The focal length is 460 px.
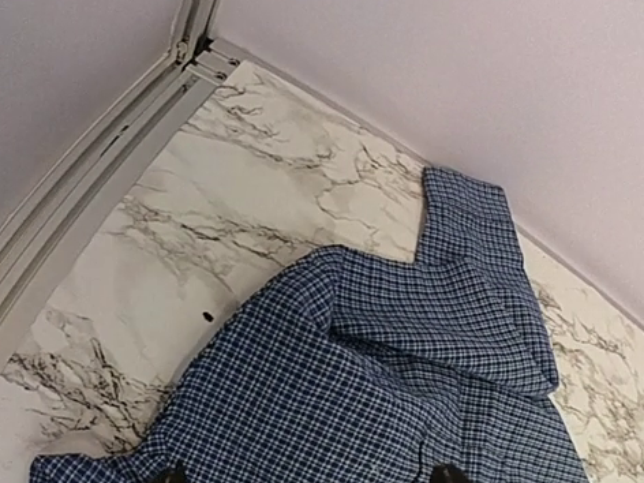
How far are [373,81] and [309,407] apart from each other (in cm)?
33.0

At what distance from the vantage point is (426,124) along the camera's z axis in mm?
472

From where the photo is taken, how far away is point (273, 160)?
39.6 centimetres

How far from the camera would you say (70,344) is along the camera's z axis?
25.7 cm

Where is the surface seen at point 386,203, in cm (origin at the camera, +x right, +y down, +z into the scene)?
(6.1, -3.5, 42.7)

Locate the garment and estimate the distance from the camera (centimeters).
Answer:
(379,393), 27.8 centimeters

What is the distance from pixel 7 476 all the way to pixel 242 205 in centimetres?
26.0

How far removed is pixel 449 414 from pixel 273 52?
15.37 inches

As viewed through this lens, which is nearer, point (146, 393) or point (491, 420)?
point (146, 393)

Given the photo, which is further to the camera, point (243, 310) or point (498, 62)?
point (498, 62)

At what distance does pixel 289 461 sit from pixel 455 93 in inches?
14.38

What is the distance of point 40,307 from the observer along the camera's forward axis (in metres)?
0.259

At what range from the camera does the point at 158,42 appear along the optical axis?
1.393ft

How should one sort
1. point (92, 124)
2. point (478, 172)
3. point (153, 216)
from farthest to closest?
1. point (478, 172)
2. point (92, 124)
3. point (153, 216)

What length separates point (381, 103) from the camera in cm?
47.0

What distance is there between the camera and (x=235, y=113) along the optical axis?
40.3cm

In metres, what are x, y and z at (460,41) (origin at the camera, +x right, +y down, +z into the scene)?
(0.130, -0.186, 0.390)

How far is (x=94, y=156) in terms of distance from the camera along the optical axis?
356 millimetres
